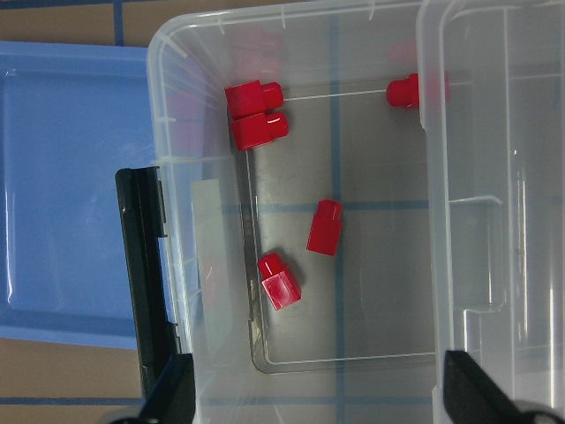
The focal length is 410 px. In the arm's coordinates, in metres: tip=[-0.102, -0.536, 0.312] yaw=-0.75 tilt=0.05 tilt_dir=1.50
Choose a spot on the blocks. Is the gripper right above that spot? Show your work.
Blocks: pixel (324, 227)
Spot straight below the gripper: (306, 248)
Error right in the picture ≈ 0.018 m
Error up in the picture ≈ 0.022 m
Picture right, in the arm's axes = (cos(yaw), sin(yaw)) = (cos(-0.75), sin(-0.75)) = (0.732, -0.682)
Picture up, in the arm's axes = (-sin(yaw), cos(yaw)) = (0.682, 0.732)
Move = error right × picture right + error up × picture up = 0.018 × (0.732, -0.682) + 0.022 × (0.682, 0.732) = (0.028, 0.004) m
Target = tip + move = (-0.102, -0.536) + (0.028, 0.004) = (-0.074, -0.532) m
Length of the move = √(0.028² + 0.004²) = 0.028 m
Lined up (within 0.02 m)? 0.028 ≥ 0.02, so no
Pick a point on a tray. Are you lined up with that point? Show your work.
Tray: pixel (71, 194)
Spot straight below the gripper: (306, 248)
Error right in the picture ≈ -0.272 m
Error up in the picture ≈ 0.061 m
Picture right, in the arm's axes = (cos(yaw), sin(yaw)) = (cos(-0.75), sin(-0.75)) = (0.732, -0.682)
Picture up, in the arm's axes = (-sin(yaw), cos(yaw)) = (0.682, 0.732)
Move = error right × picture right + error up × picture up = -0.272 × (0.732, -0.682) + 0.061 × (0.682, 0.732) = (-0.158, 0.230) m
Target = tip + move = (-0.102, -0.536) + (-0.158, 0.230) = (-0.260, -0.306) m
Length of the move = √((-0.158)² + 0.230²) = 0.279 m
Lined up (within 0.02 m)? 0.279 ≥ 0.02, so no
